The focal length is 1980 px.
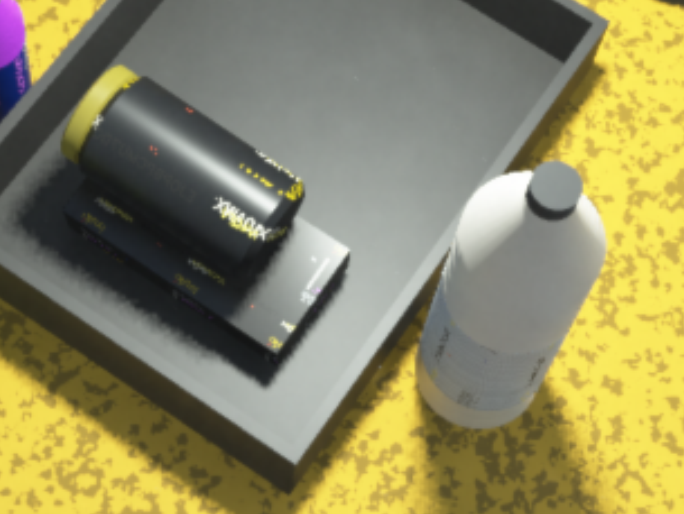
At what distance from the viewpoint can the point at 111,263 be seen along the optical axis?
1.392 metres

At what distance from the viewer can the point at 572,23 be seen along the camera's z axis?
4.691 ft

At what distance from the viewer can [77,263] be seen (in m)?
1.390

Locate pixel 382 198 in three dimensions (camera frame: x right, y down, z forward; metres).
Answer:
(0.029, -0.042, 1.428)

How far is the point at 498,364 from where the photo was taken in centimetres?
124.8

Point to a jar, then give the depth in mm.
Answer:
(182,171), 1287 mm

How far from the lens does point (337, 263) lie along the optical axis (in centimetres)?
135.5

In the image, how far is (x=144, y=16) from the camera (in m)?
1.458

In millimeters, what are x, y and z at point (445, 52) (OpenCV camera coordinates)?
(77, -152, 1477)

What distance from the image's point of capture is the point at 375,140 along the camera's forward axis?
1.445 m

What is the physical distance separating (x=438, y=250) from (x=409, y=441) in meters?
0.134

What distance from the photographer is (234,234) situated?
1.286 m
